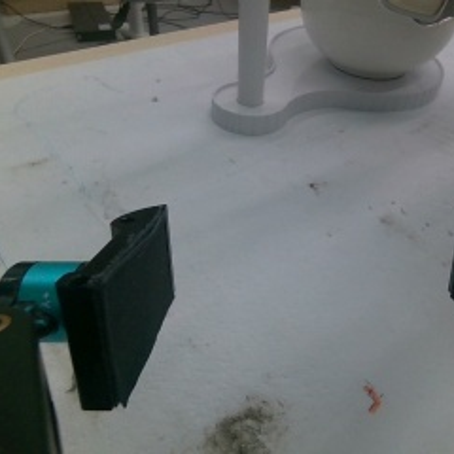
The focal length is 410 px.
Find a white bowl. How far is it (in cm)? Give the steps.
Location: (377, 36)
Edge pixels: (311, 39), (449, 39)
Apparent span = 449 - 311 = 138 px
Actual span ≈ 11.2 cm
Depth = focal length × actual span / apparent span = 410 × 11.2 / 138 = 33.3 cm
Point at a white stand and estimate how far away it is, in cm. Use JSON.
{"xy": [307, 86], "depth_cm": 34.2}
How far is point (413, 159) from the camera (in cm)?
30.1
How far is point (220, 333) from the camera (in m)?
0.186
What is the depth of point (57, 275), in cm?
7.8
